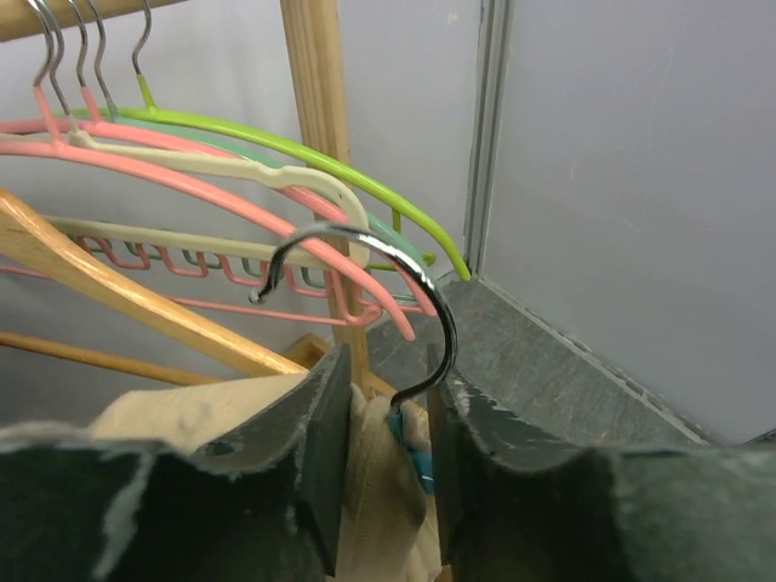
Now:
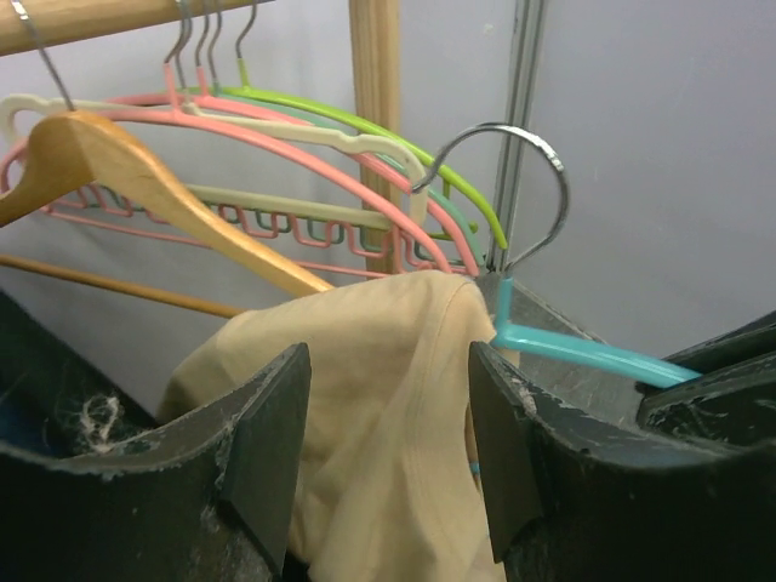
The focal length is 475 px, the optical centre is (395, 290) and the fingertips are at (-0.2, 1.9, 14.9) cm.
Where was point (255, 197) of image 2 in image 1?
[172, 235]
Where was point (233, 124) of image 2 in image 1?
[130, 157]
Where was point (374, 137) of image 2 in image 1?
[299, 169]
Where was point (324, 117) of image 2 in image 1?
[246, 141]
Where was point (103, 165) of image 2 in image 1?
out of view
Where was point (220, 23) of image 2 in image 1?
[102, 34]
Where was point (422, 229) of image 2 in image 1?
[367, 268]
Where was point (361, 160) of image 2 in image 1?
[291, 195]
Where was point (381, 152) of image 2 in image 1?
[310, 186]
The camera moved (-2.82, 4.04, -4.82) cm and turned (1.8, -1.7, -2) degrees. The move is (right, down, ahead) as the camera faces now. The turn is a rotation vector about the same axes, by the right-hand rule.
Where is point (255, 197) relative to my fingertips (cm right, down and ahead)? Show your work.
Match in image 1: (172, 235)
Lens distortion: small
Without the rotation = (172, 235) rotated by (-1.8, 1.7, 2) degrees = (191, 243)
Parallax in x = 191 - 255 = -64 px
Pixels from centre = 191 - 395 = -204 px
Depth = (focal length × move right - pixels from centre × move ahead) / parallax = (475 × (-2.82) - (-204) × (-4.82)) / (-64) = (-1339.5 - 983.28) / (-64) = -2322.78 / (-64) = 36.3 cm
Right of the camera = (x - centre x) × depth / focal length = (255 - 395) × 36.3 / 475 = -10.7 cm
Down from the camera = (y - centre y) × depth / focal length = (197 - 290) × 36.3 / 475 = -7.1 cm
From the fingertips = (right, down, depth) - fingertips = (-10.7, -7.1, 36.3) - (-0.2, 1.9, 14.9) = (-10.5, -9.0, 21.4) cm
If I closed now, would that point be between the fingertips? no
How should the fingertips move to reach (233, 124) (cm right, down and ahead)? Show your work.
Match in image 1: (130, 157)
Lens distortion: small
Without the rotation = (130, 157) rotated by (-1.8, 1.7, 2) degrees = (155, 166)
Parallax in x = 155 - 233 = -78 px
Pixels from centre = 155 - 395 = -240 px
Depth = (focal length × move right - pixels from centre × move ahead) / parallax = (475 × (-2.82) - (-240) × (-4.82)) / (-78) = (-1339.5 - 1156.8) / (-78) = -2496.3 / (-78) = 32.0 cm
Right of the camera = (x - centre x) × depth / focal length = (233 - 395) × 32.0 / 475 = -10.9 cm
Down from the camera = (y - centre y) × depth / focal length = (124 - 290) × 32.0 / 475 = -11.2 cm
From the fingertips = (right, down, depth) - fingertips = (-10.9, -11.2, 32.0) - (-0.2, 1.9, 14.9) = (-10.7, -13.1, 17.1) cm
If I closed now, would that point be between the fingertips? no
